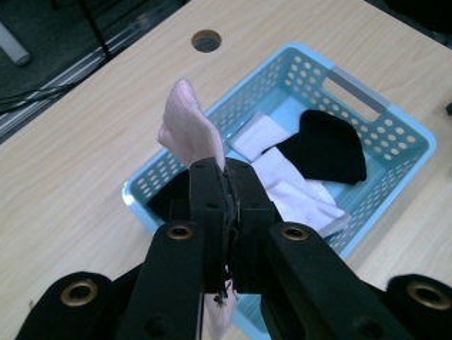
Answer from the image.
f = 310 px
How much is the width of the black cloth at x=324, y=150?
around 10.8 cm
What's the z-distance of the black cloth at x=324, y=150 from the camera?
around 40.6 cm
